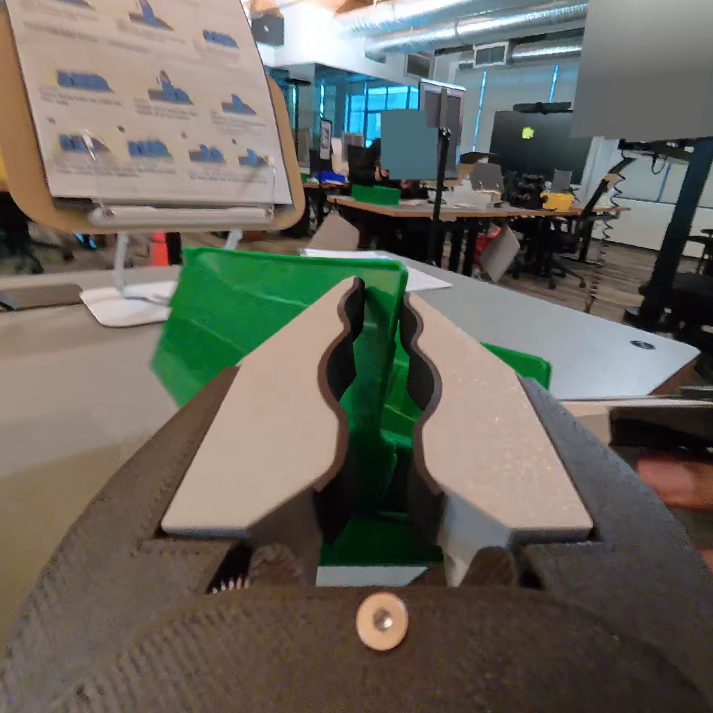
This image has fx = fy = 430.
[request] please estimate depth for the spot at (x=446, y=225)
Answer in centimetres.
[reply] From the viewpoint of this photo, the spot at (x=446, y=225) is 314.4 centimetres away.
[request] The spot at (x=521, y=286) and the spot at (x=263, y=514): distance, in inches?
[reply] Measured point to point, the spot at (x=521, y=286) and the spot at (x=263, y=514) are 163.2 inches apart.
